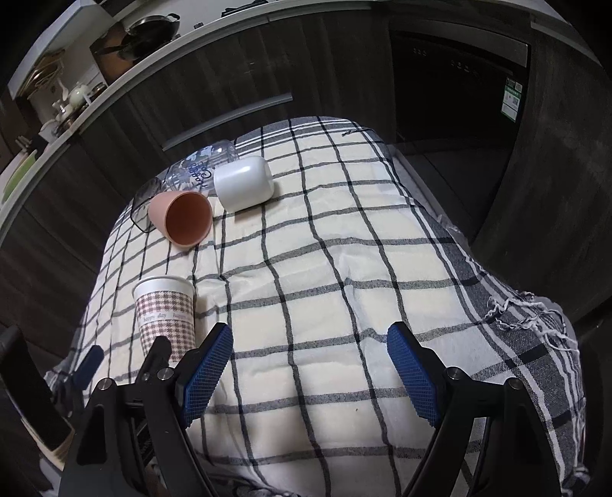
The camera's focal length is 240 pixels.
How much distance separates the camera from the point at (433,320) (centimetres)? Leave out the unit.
17.7
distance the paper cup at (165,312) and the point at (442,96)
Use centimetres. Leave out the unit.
74.9
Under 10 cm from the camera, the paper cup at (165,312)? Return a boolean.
False
